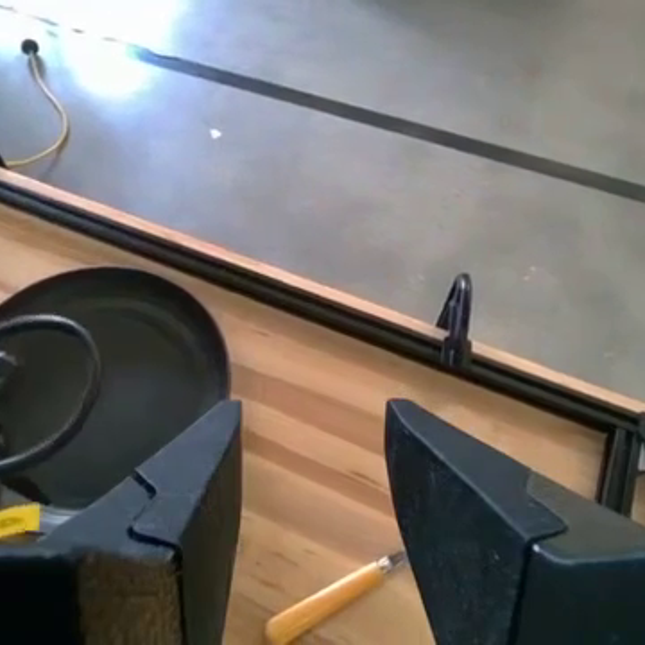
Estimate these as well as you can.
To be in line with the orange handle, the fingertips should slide 4 centimetres right.
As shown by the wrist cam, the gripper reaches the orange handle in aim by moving down.
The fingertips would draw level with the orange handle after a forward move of 24 centimetres.
